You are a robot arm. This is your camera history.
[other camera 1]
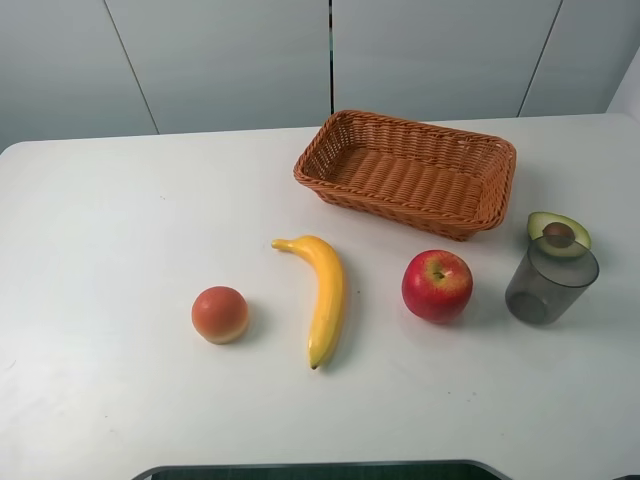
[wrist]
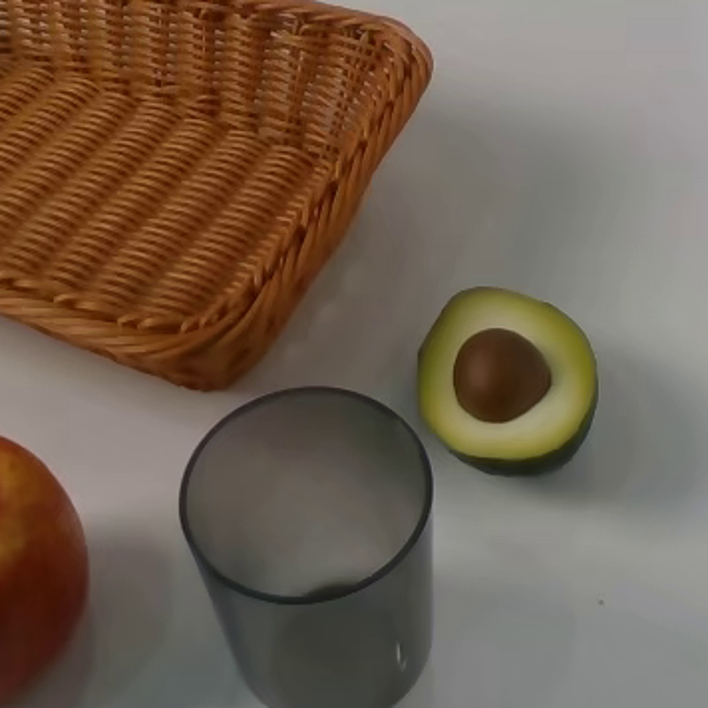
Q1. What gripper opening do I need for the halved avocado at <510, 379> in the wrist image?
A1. 6.9 cm.

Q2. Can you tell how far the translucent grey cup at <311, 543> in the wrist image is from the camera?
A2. 40.2 cm.

